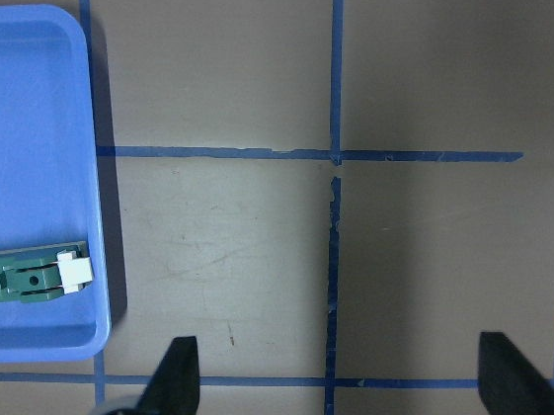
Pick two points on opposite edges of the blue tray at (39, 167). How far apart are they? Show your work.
Physical span ≈ 34.0 cm
Edge pixels: (45, 6), (45, 360)
Span in pixels = 360 − 6 = 354 px
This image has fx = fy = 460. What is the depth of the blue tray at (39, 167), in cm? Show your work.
Depth = focal length × physical span / span in pixels = 460 × 34.0 / 354 = 44.2 cm
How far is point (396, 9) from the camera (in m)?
0.435
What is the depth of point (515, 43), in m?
0.439
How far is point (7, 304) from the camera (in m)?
0.469
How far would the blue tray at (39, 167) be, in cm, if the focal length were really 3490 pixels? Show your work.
Depth = focal length × physical span / span in pixels = 3490 × 34.0 / 354 = 335.2 cm
